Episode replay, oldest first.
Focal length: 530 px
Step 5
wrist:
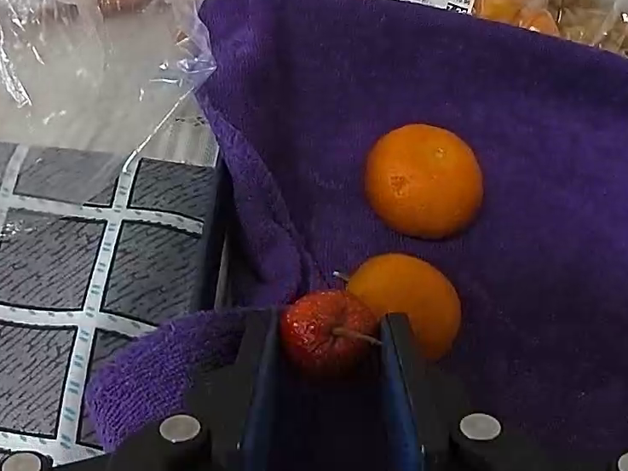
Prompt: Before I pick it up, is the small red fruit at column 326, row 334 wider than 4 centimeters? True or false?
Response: false

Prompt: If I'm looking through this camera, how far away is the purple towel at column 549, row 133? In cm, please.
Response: Relative to the camera, the purple towel at column 549, row 133 sits at a depth of 23.2 centimeters.

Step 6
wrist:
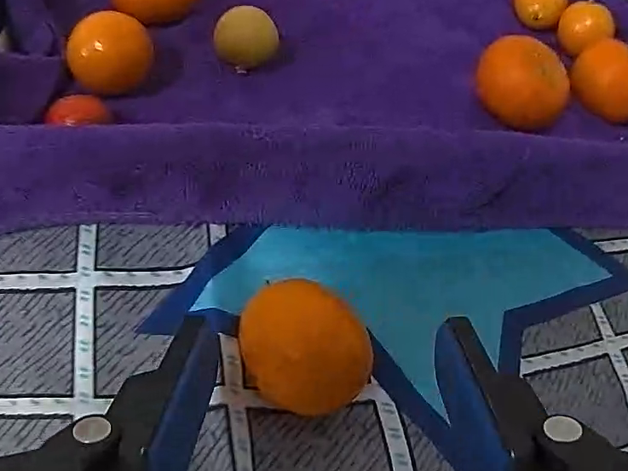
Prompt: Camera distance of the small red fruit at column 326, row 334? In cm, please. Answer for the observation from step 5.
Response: The small red fruit at column 326, row 334 is at a depth of 11.1 centimeters.

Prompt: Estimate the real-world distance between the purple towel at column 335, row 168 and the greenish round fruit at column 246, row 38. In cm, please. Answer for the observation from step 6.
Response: The segment joining the purple towel at column 335, row 168 and the greenish round fruit at column 246, row 38 has a length of 7.6 centimeters.

